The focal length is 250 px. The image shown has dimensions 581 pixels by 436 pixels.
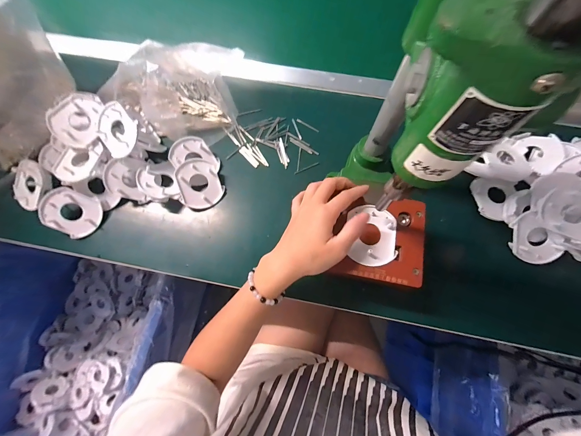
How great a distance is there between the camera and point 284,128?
413mm

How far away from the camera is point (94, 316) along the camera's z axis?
698 mm

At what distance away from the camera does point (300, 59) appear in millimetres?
1816

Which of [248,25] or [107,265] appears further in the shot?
[248,25]

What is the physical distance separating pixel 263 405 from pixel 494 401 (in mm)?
411

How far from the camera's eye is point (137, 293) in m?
0.721

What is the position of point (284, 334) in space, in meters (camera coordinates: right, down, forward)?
(-0.011, 0.227, 0.492)

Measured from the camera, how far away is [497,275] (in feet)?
1.242

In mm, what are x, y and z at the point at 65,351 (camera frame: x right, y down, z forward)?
(-612, 363, 687)

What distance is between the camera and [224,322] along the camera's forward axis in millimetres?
298

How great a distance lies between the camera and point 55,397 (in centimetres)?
63.9

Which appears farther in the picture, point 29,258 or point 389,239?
point 29,258

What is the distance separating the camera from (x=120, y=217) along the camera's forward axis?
374 mm

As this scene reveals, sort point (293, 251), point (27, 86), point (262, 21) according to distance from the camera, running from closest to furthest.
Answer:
point (293, 251) → point (27, 86) → point (262, 21)

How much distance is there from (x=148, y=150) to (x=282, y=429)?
16.57 inches

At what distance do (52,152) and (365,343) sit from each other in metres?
0.633

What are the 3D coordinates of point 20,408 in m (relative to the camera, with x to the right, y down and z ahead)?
(-0.706, 0.498, 0.662)

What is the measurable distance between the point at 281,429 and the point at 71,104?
0.512 metres

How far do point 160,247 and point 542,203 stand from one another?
502 mm

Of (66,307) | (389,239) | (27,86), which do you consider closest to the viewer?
(389,239)

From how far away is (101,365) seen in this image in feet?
2.170

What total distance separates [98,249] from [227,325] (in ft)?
0.743

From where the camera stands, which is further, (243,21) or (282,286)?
(243,21)
